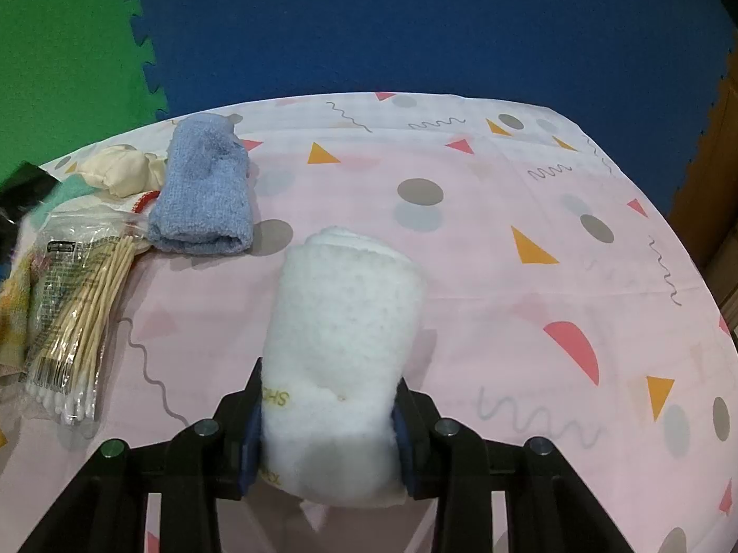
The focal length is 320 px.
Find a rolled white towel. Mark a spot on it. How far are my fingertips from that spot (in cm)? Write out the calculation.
Where the fingertips would meet: at (326, 368), depth ≈ 12.9 cm
Rolled white towel: at (345, 338), depth ≈ 8.7 cm
Forward = object depth − fingertip depth = 8.7 − 12.9 = -4.2 cm
Right of the fingertips ≈ 0.5 cm
Down from the fingertips ≈ -2.1 cm
Straight-line distance = √(forward² + right² + down²) = √((-4.2)² + 0.5² + (-2.1)²) = 4.7 cm
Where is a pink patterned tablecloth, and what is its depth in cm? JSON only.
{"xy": [539, 285], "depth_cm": 14.4}
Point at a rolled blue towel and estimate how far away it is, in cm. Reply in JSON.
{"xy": [203, 191], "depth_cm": 16.6}
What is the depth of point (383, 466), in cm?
7.4
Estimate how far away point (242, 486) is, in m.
0.064
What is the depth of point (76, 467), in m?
0.097
